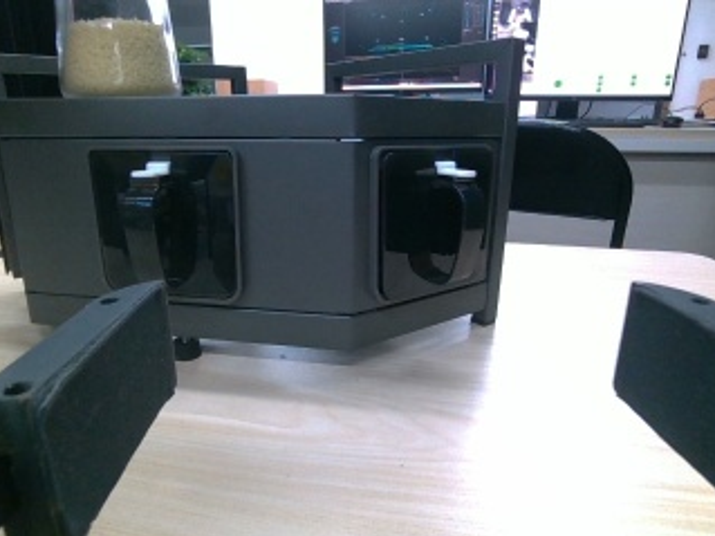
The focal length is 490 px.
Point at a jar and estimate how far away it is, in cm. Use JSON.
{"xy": [113, 32], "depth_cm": 25.7}
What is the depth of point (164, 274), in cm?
24.3
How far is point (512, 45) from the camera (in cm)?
26.4
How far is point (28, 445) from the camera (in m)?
0.057
